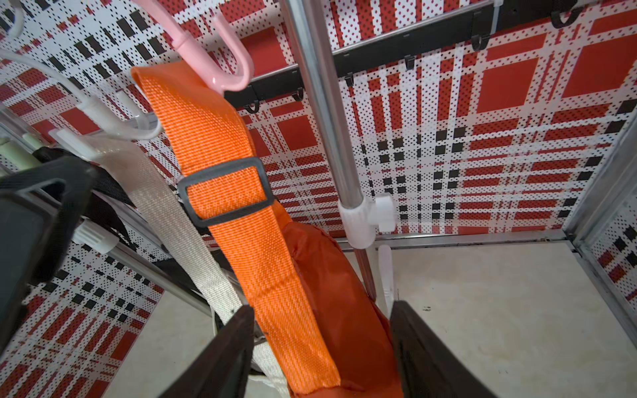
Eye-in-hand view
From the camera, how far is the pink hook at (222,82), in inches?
5.7 in

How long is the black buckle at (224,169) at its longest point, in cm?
4.9 cm

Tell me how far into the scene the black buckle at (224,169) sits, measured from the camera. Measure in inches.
5.1 in

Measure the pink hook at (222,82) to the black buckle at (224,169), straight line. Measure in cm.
5.6 cm

